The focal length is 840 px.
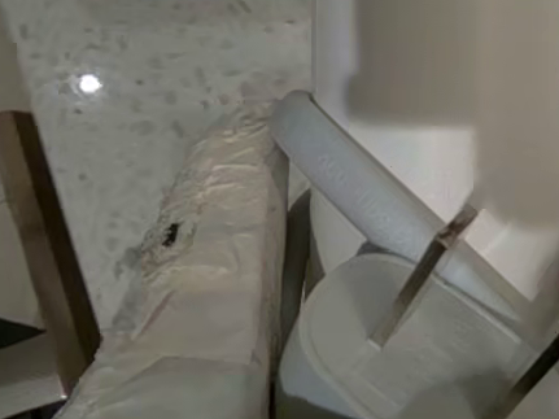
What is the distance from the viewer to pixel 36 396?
1018mm

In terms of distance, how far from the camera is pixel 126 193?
0.702 feet

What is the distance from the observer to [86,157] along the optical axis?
220 millimetres

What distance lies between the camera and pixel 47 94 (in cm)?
22.7

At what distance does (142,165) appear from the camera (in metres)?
0.21
